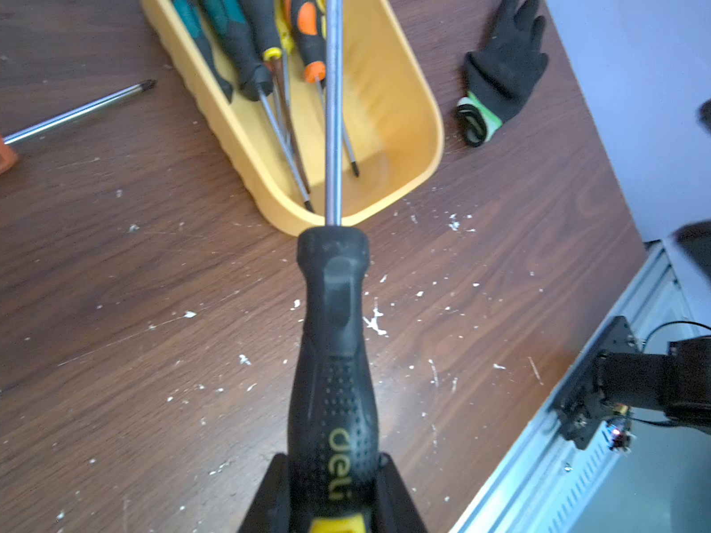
Q: Which is the far one, the spot at pixel (681, 221) or the spot at pixel (472, 507)?
A: spot at pixel (681, 221)
Q: Range to the spot at pixel (304, 438) in meters? Just the number.
A: 0.062
Q: What depth would a depth sensor at the camera report for the spot at pixel (558, 409) in meters? Just the number.
A: 0.376
Q: distance camera the spot at pixel (104, 133)
Use meters. Just the number.
A: 0.198
Q: Tell me the distance from the camera to the spot at pixel (578, 170). Use meters. Just the number.
A: 0.498
Q: From this vantage point, how far off is the spot at pixel (628, 132) in meters? Just the number.
A: 0.550
Q: So how far is the spot at pixel (558, 409) from the spot at pixel (304, 438) in meters? Just the number.
A: 0.425
